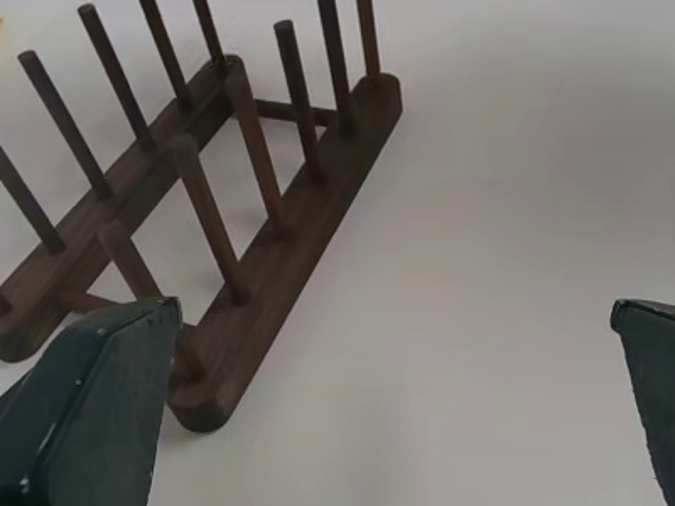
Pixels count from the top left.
<question>From where this photo was taken, how far away is the spot at 603,226?</question>
<answer>26.9 centimeters.</answer>
<question>From where this photo was taken, how far away is the spot at 210,292?</question>
<answer>28.3 centimeters.</answer>
<question>From where this photo was taken, how far away is the spot at 253,417?</question>
<answer>23.8 centimeters.</answer>
<question>From where this photo was taken, how far away is the spot at 41,235?</question>
<answer>27.3 centimeters.</answer>
